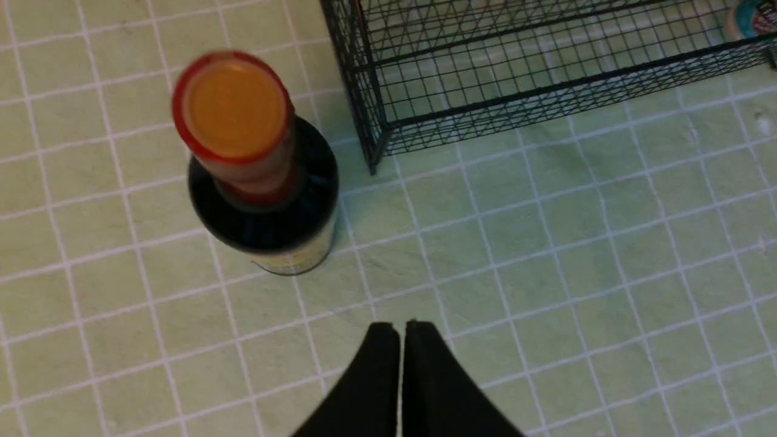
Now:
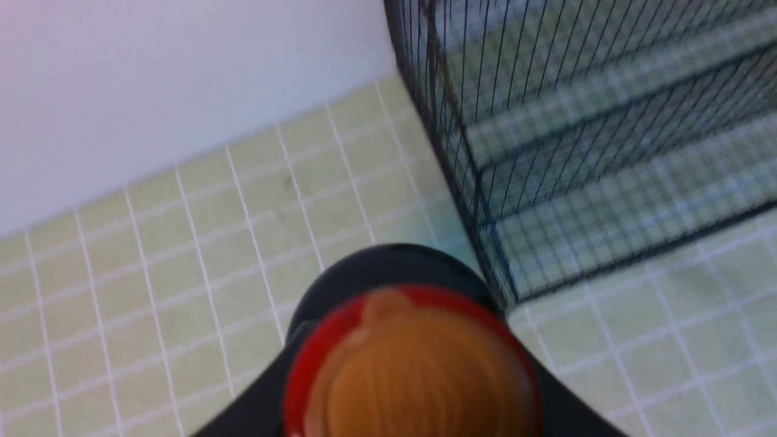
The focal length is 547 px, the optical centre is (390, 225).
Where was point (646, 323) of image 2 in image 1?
[511, 194]
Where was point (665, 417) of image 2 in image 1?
[513, 284]
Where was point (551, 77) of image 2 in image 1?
out of view
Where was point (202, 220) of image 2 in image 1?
[26, 22]
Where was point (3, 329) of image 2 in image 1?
out of view
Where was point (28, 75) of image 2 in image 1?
out of view
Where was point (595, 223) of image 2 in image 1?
[478, 89]
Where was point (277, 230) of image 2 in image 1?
[120, 47]
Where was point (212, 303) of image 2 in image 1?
[31, 121]
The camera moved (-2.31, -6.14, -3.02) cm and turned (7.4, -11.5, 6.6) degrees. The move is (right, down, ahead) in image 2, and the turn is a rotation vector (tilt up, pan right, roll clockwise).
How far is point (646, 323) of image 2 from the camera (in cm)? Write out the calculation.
Same point in image 1: (511, 194)
Lens distortion: small
Corrected for the turn = (511, 194) rotated by (-7.4, 11.5, -6.6) degrees = (632, 244)
Shift in y = 244 - 323 = -79 px
Pixels from centre = 244 - 225 = 19 px
Depth = (focal length * move down - pixels from centre * move ahead) / shift = (547 * (-6.14) - 19 * (-3.02)) / (-79) = (-3358.58 - (-57.38)) / (-79) = -3301.2 / (-79) = 41.8 cm
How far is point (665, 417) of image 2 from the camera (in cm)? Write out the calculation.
Same point in image 1: (513, 284)
Lens distortion: small
Corrected for the turn = (513, 284) rotated by (-7.4, 11.5, -6.6) degrees = (651, 341)
Shift in y = 341 - 417 = -76 px
Pixels from centre = 341 - 225 = 116 px
Depth = (focal length * move down - pixels from centre * move ahead) / shift = (547 * (-6.14) - 116 * (-3.02)) / (-76) = (-3358.58 - (-350.32)) / (-76) = -3008.26 / (-76) = 39.6 cm
